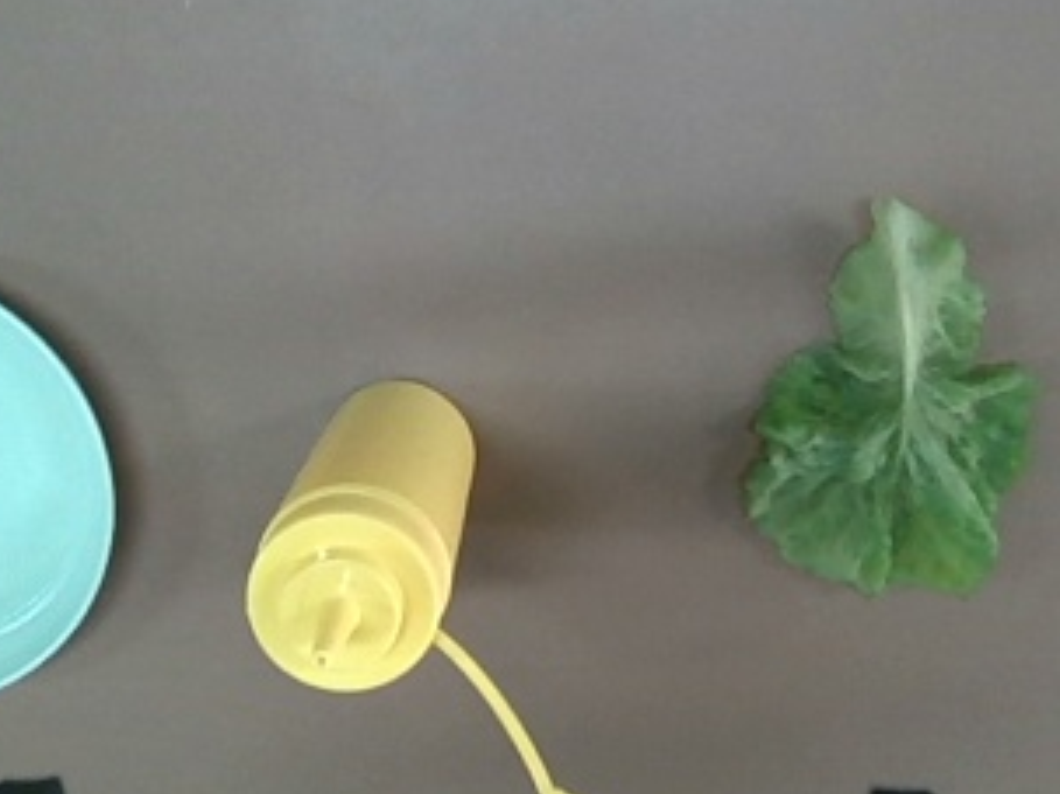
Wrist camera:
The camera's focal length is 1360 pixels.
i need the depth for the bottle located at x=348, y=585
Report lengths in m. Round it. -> I'd say 0.42 metres.
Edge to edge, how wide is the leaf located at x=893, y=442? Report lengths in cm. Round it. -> Around 11 centimetres across.
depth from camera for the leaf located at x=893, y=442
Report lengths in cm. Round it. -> About 56 centimetres from the camera.
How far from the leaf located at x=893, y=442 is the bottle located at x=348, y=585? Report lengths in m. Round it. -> That's roughly 0.25 metres.
